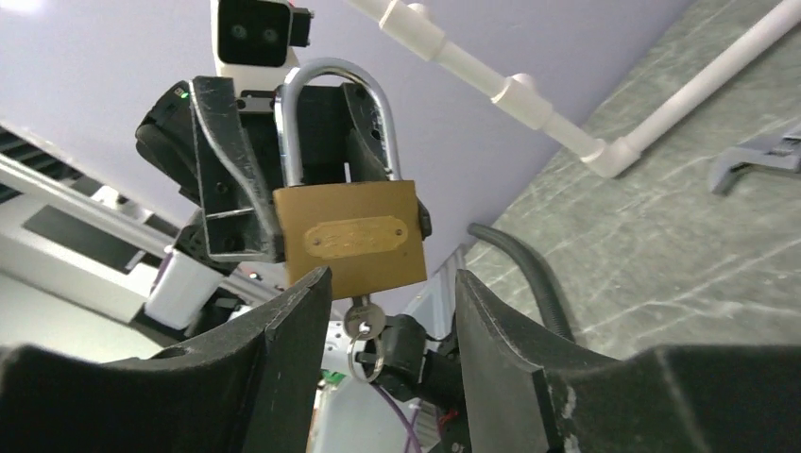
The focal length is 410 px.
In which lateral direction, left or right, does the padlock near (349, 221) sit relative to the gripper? left
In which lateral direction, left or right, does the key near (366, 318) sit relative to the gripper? left
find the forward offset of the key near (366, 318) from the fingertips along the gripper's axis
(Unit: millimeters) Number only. 6
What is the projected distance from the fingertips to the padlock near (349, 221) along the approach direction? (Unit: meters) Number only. 0.033
